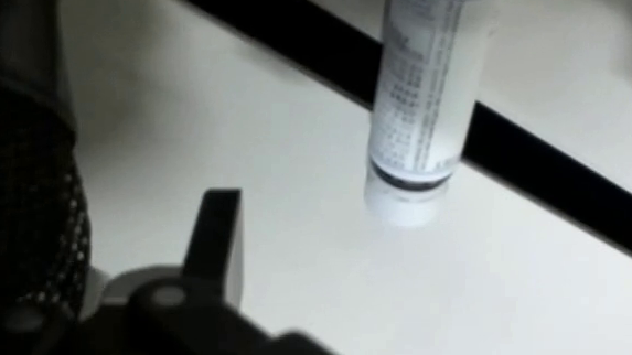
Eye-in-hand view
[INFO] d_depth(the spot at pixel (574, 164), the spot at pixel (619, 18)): 34 mm
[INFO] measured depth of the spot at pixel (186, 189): 240 mm
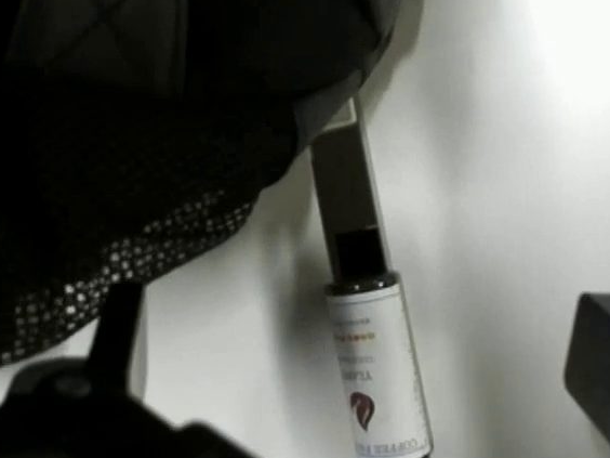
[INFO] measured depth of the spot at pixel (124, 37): 187 mm
